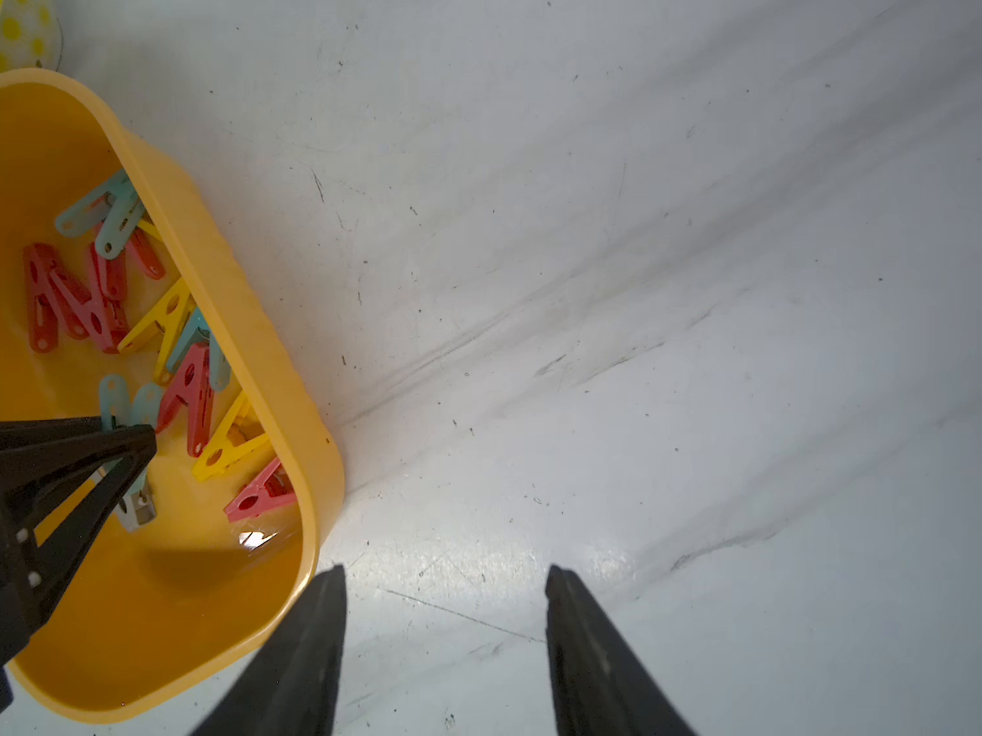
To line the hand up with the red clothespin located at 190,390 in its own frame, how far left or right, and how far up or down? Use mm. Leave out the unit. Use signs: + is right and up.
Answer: -136, -33
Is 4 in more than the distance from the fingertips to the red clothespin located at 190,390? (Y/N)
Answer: N.
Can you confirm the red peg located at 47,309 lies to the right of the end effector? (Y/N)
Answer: N.
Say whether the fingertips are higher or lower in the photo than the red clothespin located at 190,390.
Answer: Lower.
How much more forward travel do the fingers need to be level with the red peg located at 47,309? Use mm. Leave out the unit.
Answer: 167
